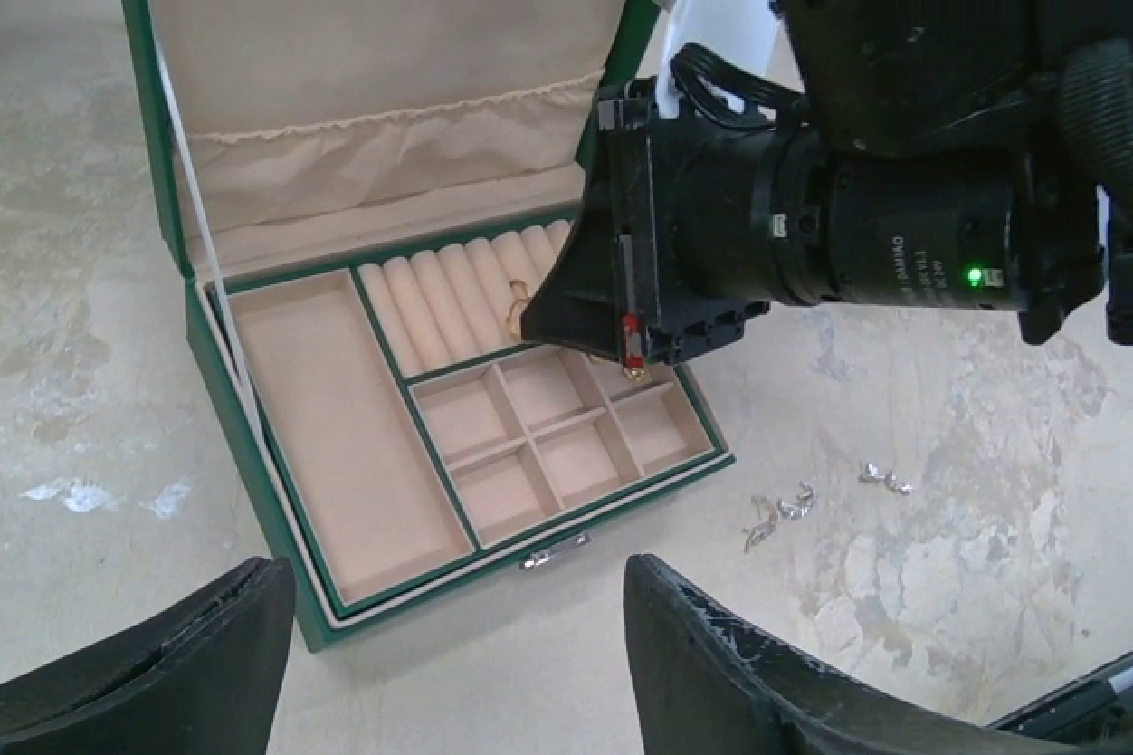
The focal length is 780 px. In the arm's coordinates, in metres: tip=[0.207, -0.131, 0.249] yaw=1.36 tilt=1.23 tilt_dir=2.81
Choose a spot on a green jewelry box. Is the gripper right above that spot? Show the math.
Green jewelry box: at (438, 444)
Where the gripper would land: (317, 677)
Error right in the picture: about 0.044 m
Error up in the picture: about 0.106 m
Picture right, in the arm's axes = (cos(yaw), sin(yaw)) = (cos(1.36), sin(1.36)) = (0.209, 0.978)
Picture up, in the arm's axes = (-sin(yaw), cos(yaw)) = (-0.978, 0.209)
Move = error right * picture right + error up * picture up = 0.044 * (0.209, 0.978) + 0.106 * (-0.978, 0.209) = (-0.094, 0.065) m
Goal = tip + move = (0.207, -0.131) + (-0.094, 0.065) = (0.113, -0.066) m
Distance to move = sqrt((-0.094)^2 + 0.065^2) = 0.114 m
Lined up (within 0.02 m)? 0.114 >= 0.02, so no
